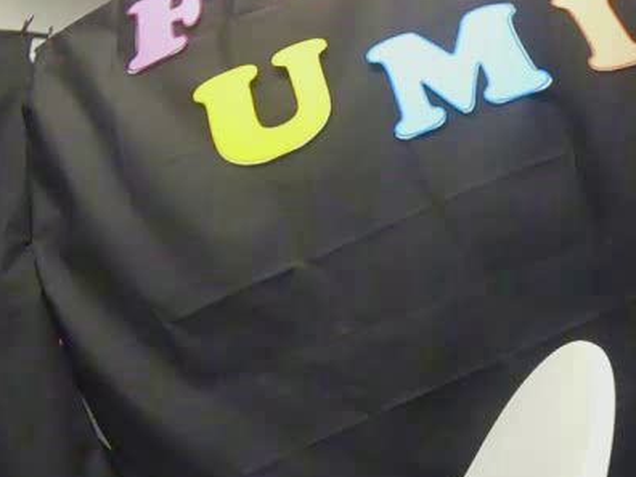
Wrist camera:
Q: How far away does the surface at <228, 156> sit from the point where this was shot?
A: approx. 1217mm
Q: How far away from the viewer does the surface at <490, 191> sit?
A: approx. 1059mm
Q: distance from camera to the surface at <325, 113>?
A: approx. 1190mm
